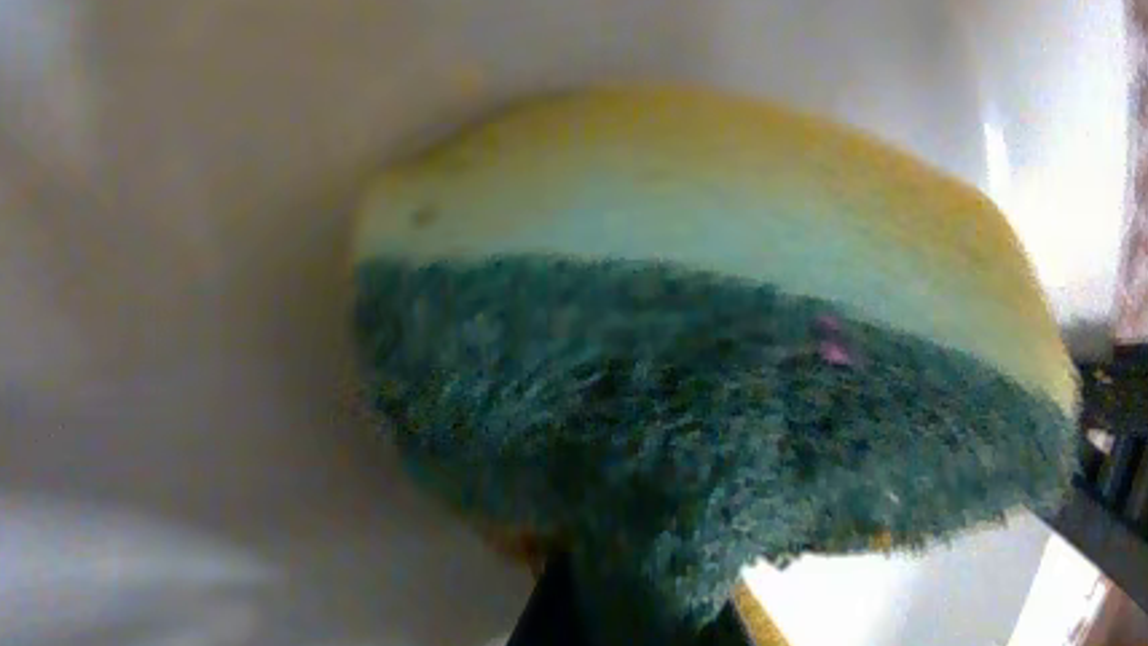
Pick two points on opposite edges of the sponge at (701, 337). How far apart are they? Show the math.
Actual span: about 4.5 cm
Edges: (586, 93), (803, 551)
Span in the image = sqrt((803 - 586)^2 + (551 - 93)^2) = 507 px
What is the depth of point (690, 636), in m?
0.070
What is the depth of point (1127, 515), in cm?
13.7
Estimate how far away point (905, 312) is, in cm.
6.9
